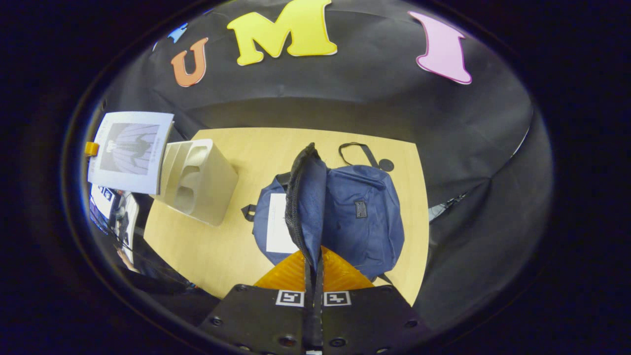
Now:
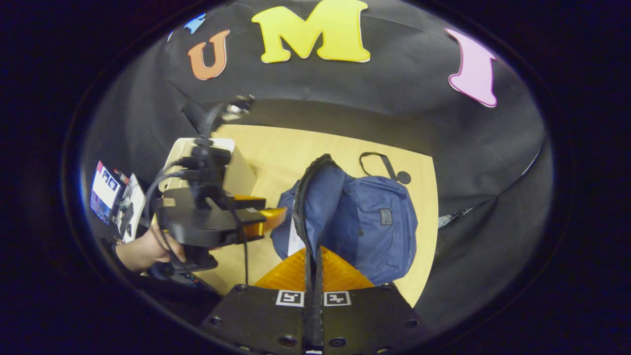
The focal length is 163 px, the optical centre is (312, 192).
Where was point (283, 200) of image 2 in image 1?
[263, 195]
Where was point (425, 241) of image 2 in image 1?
[415, 232]
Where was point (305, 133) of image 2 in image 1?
[284, 131]
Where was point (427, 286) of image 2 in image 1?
[428, 278]
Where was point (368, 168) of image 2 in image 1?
[348, 158]
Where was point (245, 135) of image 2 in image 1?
[228, 137]
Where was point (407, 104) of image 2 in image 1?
[379, 90]
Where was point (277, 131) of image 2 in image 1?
[257, 131]
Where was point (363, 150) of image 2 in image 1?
[342, 141]
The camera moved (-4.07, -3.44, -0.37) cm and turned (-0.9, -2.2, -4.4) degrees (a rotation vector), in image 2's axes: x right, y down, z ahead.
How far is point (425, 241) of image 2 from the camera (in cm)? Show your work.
In image 1: (415, 232)
Lens distortion: too large to triangulate
Depth by eye ≈ 39.8 cm
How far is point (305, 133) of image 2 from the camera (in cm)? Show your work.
In image 1: (284, 131)
Lens distortion: too large to triangulate
Depth by eye ≈ 65.2 cm
